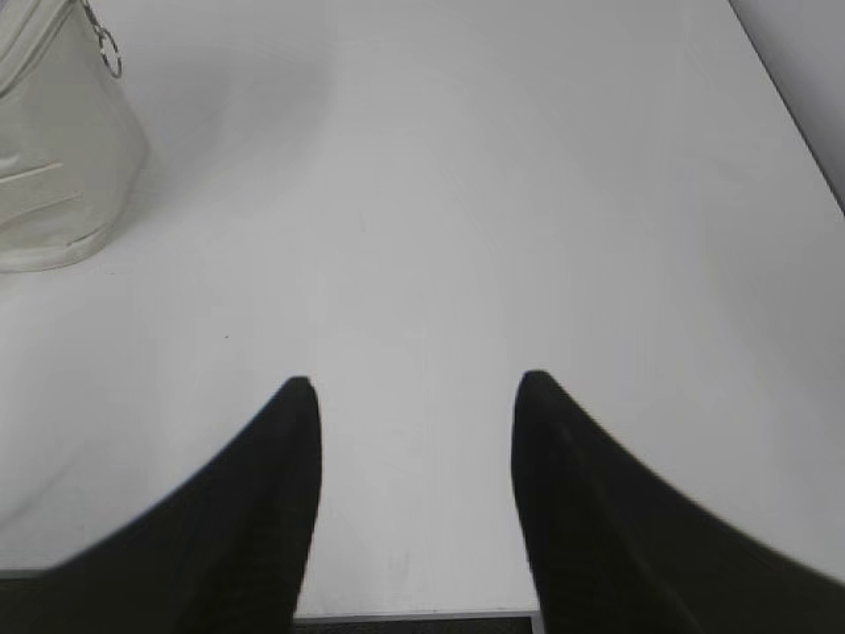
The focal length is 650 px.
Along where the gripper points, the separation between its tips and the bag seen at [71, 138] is 263 mm.
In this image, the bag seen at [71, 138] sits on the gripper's left.
